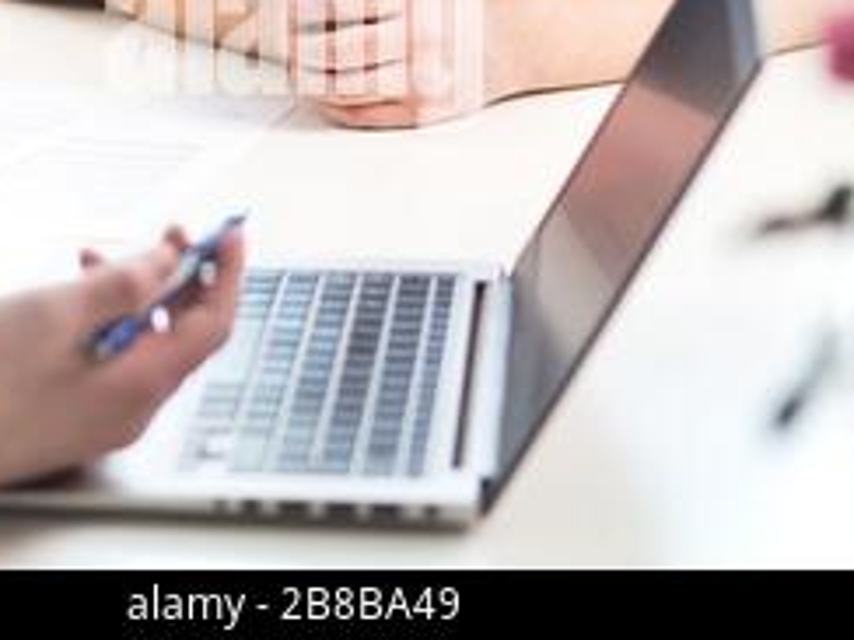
| the laptop keyboard observed depth | 1.47 m. |
| Distance (the laptop @ (442,333), the laptop screen @ (631,183)) | 0.11 m. |
| the laptop distance to camera | 1.53 m. |
| distance point (22,204) to the laptop keyboard @ (327,375) | 0.32 m. |
| closer to camera (point (148,365) vs point (22,204)) | Point (148,365). |
| estimated depth of the laptop screen | 1.48 m. |
| farther item, point (127,22) vs point (232,386) | Point (127,22). |
| dist point (148,365) to point (232,386) | 0.10 m. |
